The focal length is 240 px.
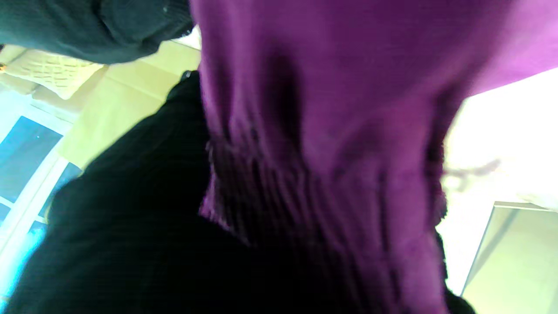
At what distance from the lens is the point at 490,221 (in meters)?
0.440

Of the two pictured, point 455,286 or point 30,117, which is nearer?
point 455,286

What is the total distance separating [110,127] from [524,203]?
72.7 cm

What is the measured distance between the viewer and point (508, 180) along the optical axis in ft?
1.148

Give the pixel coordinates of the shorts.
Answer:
(327, 131)

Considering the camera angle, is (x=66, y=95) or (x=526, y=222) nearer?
(x=526, y=222)

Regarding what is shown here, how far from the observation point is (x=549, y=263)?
397 mm

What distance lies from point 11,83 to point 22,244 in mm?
488

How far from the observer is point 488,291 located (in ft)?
1.396

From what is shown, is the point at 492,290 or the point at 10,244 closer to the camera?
the point at 492,290

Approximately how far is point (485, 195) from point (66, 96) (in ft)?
3.654

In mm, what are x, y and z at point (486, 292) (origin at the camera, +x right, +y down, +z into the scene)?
(374, 254, 426)

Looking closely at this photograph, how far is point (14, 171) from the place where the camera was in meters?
0.674

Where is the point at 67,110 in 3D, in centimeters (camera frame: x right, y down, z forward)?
(-64.6, -13.1, 71.0)

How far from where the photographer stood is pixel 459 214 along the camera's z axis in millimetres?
463

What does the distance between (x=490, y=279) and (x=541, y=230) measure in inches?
4.82

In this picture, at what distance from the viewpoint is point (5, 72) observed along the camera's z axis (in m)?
0.717

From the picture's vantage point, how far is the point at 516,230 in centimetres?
42.2
